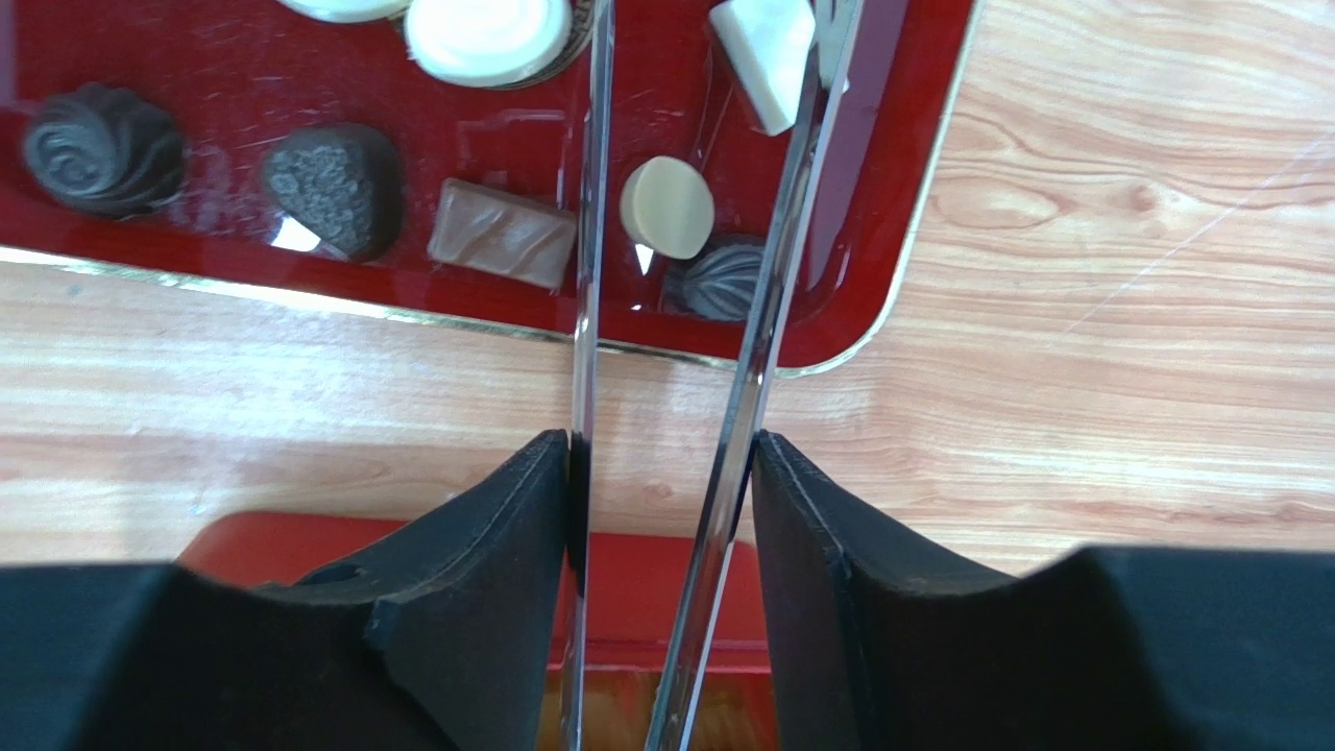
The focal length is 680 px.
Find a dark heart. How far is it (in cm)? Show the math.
Location: (331, 173)
Opposite edges: (307, 227), (381, 134)
Apparent size = sqrt((381 - 307)^2 + (227 - 134)^2) = 119 px
Real size: about 2.9 cm
Depth = focal length * real size / apparent size = 680 * 2.9 / 119 = 16.6 cm
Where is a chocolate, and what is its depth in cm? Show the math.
Location: (503, 236)
Opposite edges: (437, 217), (570, 251)
Apparent size = sqrt((570 - 437)^2 + (251 - 217)^2) = 137 px
Real size: about 3.3 cm
Depth = focal length * real size / apparent size = 680 * 3.3 / 137 = 16.4 cm
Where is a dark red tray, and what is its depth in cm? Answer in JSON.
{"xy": [257, 71], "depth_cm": 15.9}
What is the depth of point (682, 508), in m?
0.218
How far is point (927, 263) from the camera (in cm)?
20.9
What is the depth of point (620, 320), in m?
0.185
